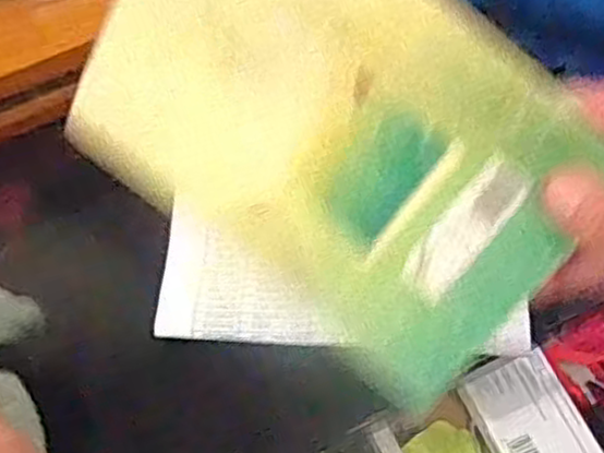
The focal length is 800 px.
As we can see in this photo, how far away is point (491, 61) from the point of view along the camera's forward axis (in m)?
0.285

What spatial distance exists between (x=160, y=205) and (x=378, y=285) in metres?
0.103

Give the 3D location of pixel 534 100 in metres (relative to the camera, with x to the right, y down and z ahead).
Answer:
(0.083, -0.044, 0.282)

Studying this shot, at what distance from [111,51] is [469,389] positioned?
0.332 m

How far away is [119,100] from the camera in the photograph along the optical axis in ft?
1.134

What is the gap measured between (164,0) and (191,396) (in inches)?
15.85

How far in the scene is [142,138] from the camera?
0.350 meters

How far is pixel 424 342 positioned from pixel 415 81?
0.106 meters

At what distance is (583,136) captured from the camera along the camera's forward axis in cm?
27.8

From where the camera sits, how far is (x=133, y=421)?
2.013ft

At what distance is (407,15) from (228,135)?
90 millimetres

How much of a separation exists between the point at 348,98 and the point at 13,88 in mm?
272

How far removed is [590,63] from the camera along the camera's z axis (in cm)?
50.0

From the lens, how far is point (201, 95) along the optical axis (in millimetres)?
334

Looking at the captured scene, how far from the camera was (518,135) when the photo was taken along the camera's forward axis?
28.9cm

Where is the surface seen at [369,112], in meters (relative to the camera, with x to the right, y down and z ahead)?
(0.027, -0.043, 0.312)

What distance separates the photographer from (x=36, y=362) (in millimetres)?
570

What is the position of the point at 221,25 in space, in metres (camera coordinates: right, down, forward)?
(-0.029, -0.075, 0.318)

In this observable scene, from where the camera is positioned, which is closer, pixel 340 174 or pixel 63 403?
pixel 340 174

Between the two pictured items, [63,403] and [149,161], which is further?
[63,403]
